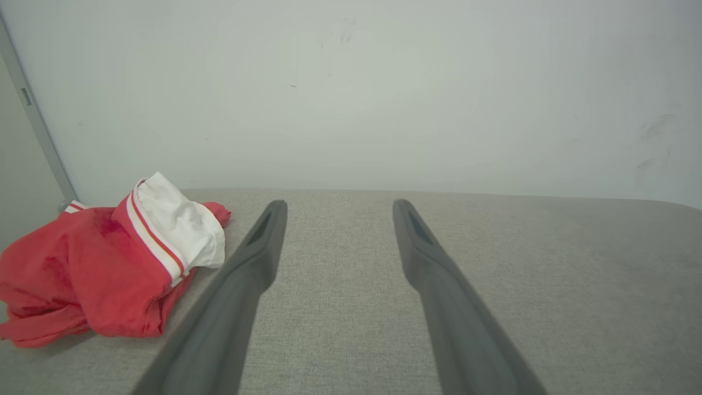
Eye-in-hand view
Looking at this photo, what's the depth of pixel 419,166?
Somewhere near 63.8 cm.
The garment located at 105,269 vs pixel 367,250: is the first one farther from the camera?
No.
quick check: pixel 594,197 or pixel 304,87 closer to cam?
Pixel 304,87 is in front.
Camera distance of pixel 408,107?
57.8 cm from the camera.
